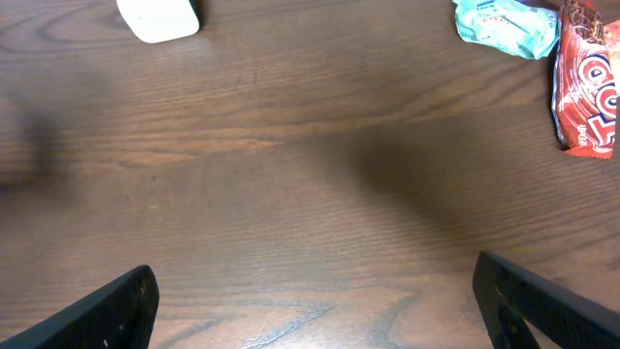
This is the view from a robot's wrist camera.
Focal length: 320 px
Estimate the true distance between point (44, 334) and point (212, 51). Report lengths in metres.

0.421 m

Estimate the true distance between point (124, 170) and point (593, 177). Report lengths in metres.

0.516 m

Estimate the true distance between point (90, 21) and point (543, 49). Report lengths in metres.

0.608 m

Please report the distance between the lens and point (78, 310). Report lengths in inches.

2.7 in

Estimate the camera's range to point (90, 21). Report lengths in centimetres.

47.5 cm

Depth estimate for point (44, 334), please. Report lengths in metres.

0.060 m

